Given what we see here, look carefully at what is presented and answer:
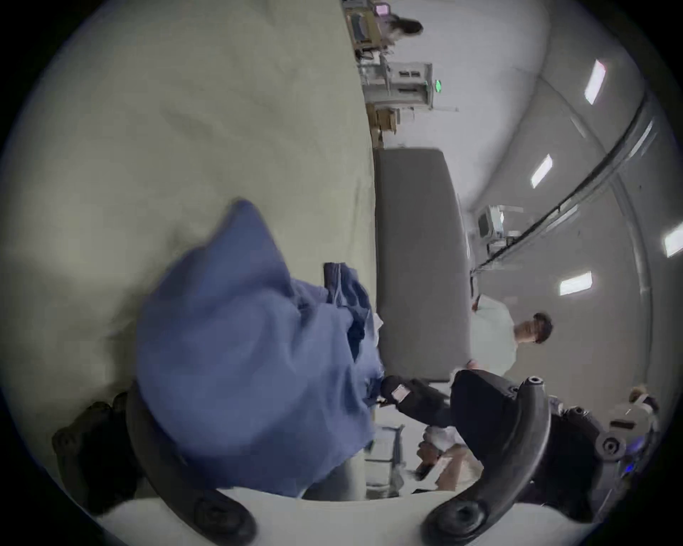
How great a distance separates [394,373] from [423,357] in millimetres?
161

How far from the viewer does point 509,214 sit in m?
6.017

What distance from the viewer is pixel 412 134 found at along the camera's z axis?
5639 millimetres

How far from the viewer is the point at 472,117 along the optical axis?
427.6 cm

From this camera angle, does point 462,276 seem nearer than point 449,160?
Yes

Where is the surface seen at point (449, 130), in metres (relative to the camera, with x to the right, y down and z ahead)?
(3.670, -4.876, 5.107)

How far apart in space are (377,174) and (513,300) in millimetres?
7552

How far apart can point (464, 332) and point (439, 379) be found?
0.264 metres

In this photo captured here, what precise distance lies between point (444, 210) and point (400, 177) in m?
0.346

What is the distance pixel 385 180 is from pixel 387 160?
0.611ft

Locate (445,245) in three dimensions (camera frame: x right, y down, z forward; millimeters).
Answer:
(557, -153, 987)

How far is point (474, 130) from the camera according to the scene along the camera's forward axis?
476.9 centimetres

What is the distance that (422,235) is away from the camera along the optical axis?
1026mm

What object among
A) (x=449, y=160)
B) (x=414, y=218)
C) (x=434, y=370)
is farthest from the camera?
(x=449, y=160)

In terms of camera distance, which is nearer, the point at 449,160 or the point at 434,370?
the point at 434,370

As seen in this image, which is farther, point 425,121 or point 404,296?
point 425,121

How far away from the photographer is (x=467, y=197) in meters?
8.790

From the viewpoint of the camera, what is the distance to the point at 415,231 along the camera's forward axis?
1041 mm

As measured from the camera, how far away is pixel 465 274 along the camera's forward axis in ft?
3.056

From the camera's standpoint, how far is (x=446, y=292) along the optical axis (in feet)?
3.059

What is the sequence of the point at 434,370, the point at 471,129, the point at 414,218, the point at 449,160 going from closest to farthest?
1. the point at 434,370
2. the point at 414,218
3. the point at 471,129
4. the point at 449,160

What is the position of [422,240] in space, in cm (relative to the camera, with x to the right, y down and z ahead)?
(43.1, -18.2, 102.1)

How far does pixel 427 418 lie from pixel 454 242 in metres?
0.981
